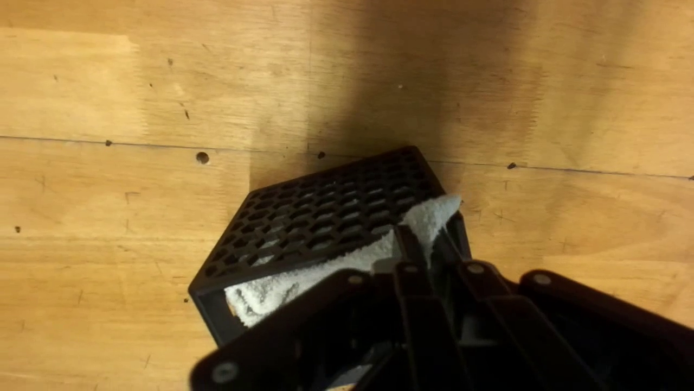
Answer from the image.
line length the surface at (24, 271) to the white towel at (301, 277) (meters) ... 0.299
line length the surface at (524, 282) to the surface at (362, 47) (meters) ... 0.202
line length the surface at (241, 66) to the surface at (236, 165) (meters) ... 0.073
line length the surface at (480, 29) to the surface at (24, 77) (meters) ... 0.318
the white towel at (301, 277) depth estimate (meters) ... 0.182
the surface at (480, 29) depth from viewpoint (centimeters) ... 26.9
